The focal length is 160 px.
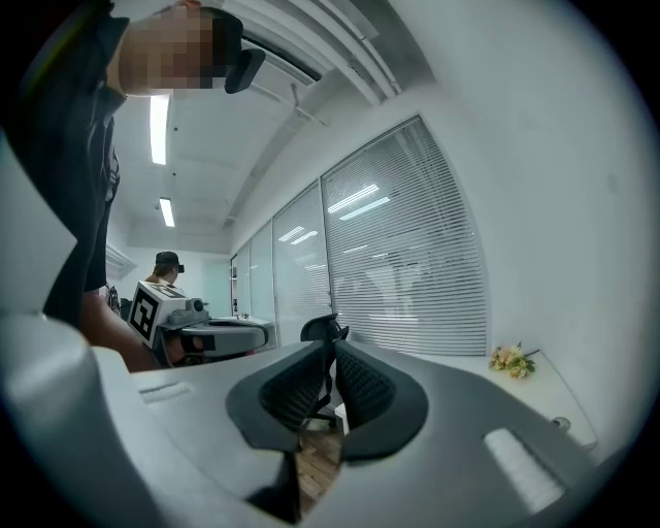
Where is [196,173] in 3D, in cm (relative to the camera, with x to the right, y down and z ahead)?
(-261.8, -174.3, 223.7)

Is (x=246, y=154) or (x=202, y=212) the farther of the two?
(x=202, y=212)

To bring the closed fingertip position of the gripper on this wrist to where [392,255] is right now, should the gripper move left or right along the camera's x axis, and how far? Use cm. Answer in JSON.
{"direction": "right", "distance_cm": 43.1}

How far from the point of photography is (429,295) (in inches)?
32.33

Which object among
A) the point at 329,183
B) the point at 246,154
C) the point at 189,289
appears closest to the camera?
the point at 329,183

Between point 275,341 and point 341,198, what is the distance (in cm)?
212.4

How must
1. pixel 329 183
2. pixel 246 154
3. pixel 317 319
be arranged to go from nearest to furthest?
pixel 317 319, pixel 329 183, pixel 246 154

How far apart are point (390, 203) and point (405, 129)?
66.3 cm

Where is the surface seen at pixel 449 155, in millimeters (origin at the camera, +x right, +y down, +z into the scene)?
(768, -692, 734)

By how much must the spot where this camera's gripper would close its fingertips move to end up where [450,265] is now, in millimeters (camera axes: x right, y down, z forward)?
(691, -35, 648)

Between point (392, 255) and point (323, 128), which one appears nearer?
point (392, 255)

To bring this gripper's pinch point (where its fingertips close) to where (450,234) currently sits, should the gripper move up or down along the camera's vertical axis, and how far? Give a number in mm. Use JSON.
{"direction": "up", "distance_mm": 214}

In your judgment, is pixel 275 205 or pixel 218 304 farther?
pixel 218 304

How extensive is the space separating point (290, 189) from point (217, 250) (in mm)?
3610

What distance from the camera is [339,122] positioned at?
4.689 feet

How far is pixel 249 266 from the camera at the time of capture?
3030mm

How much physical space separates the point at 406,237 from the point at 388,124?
1.03 metres

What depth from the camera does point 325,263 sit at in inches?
57.16

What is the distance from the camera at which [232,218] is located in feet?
13.07

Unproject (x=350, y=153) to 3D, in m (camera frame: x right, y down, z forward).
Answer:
(0.195, -1.053, 1.309)

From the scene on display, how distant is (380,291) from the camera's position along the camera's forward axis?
1.05 metres

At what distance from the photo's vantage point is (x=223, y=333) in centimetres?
14.8

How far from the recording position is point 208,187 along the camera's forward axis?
269.6cm

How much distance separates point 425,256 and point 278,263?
5.894 feet

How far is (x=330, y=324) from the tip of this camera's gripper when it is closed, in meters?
0.98

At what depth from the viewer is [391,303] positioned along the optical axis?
38.82 inches

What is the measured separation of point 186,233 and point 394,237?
535.7 centimetres
